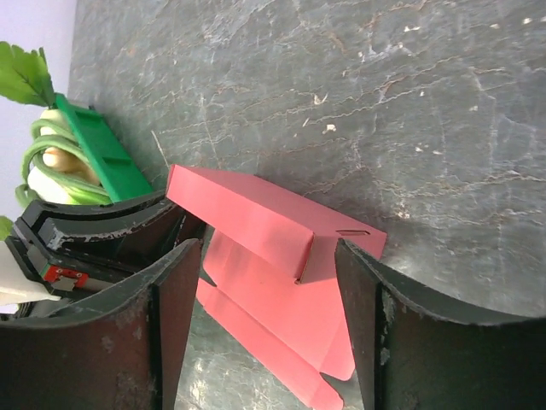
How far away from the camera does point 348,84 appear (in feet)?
0.749

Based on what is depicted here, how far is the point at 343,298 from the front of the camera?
13.6 centimetres

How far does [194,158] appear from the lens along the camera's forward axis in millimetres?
346

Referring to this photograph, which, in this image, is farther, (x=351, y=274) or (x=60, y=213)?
(x=60, y=213)

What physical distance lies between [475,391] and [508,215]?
0.142 metres

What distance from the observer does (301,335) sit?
23.8 cm

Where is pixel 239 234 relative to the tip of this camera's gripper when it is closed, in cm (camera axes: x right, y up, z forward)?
(-1.5, 0.3, 3.1)

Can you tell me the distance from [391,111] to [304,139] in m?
0.068

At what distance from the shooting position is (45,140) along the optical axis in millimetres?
418

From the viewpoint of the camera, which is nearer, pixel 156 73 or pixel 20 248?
pixel 20 248

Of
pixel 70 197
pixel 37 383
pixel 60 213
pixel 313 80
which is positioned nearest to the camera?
pixel 37 383

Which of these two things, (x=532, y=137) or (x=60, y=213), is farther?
(x=60, y=213)

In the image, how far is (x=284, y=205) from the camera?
0.194m

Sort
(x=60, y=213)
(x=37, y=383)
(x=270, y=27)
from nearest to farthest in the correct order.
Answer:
(x=37, y=383) < (x=60, y=213) < (x=270, y=27)

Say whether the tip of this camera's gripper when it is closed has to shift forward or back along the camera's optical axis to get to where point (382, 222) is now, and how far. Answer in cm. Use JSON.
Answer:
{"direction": "forward", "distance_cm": 6.0}

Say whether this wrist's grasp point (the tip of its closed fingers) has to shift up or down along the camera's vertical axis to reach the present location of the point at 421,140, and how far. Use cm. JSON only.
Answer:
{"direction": "up", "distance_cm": 5.6}

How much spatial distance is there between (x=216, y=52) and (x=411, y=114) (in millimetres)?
211

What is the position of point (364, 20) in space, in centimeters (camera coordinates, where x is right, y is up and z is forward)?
(6.2, 12.3, 22.1)

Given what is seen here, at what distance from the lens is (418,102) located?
7.74 inches

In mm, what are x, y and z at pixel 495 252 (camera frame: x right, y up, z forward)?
(115, -24, 169)

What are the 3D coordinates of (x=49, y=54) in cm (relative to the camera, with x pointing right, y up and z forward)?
(-42.9, 29.1, 63.5)

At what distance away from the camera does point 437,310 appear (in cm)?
7.3

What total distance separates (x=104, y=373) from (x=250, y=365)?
0.796 feet

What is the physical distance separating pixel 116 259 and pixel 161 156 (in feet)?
0.722

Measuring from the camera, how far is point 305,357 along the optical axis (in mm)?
233

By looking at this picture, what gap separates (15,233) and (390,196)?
22.8 cm

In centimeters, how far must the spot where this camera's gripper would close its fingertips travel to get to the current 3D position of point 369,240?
7.1
